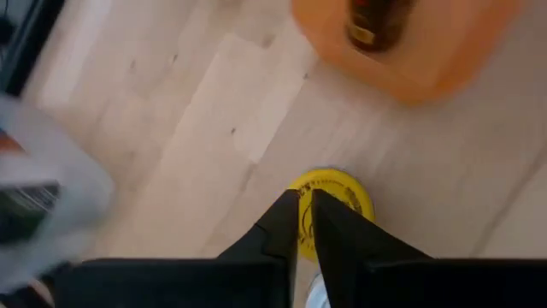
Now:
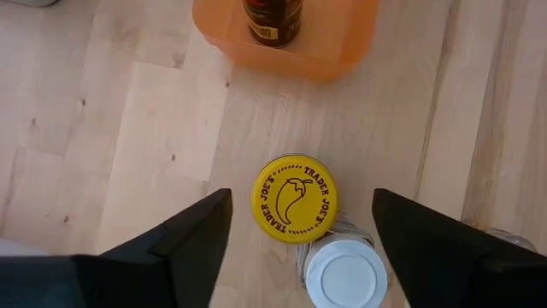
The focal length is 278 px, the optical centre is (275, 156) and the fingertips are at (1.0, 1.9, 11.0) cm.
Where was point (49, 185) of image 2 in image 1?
[128, 120]
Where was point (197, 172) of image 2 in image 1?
[250, 151]
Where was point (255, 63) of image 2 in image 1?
[340, 63]
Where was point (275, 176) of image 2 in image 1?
[313, 185]
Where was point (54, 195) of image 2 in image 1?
[129, 130]
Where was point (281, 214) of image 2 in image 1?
[305, 226]
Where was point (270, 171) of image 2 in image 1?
[311, 178]
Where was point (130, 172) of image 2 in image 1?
[193, 131]
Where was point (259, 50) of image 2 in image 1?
[347, 52]
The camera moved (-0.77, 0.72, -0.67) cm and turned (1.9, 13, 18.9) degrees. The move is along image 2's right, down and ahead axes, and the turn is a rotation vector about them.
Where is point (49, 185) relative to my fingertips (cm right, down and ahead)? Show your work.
Match in image 1: (128, 120)
Lens distortion: small, but the parallax is too slight for a reliable depth
Depth ≈ 25.9 cm
Right of the camera ≈ -21.4 cm
Down from the camera ≈ 2.7 cm
From the fingertips = (right, down, depth) - fingertips = (-21.4, 2.7, 25.9) - (1.0, 1.9, 11.0) = (-22.4, 0.8, 14.9) cm
Is that point where the fingertips would close? no
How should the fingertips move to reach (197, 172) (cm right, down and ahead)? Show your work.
Match in image 1: (250, 151)
Lens distortion: small, but the parallax is too slight for a reliable depth
Depth ≈ 25.7 cm
Right of the camera = (x - centre x) · depth / focal length = (197 - 275) · 25.7 / 278 = -7.2 cm
Down from the camera = (y - centre y) · depth / focal length = (172 - 156) · 25.7 / 278 = 1.5 cm
From the fingertips = (right, down, depth) - fingertips = (-7.2, 1.5, 25.7) - (1.0, 1.9, 11.0) = (-8.2, -0.4, 14.7) cm
Is that point where the fingertips would close? no
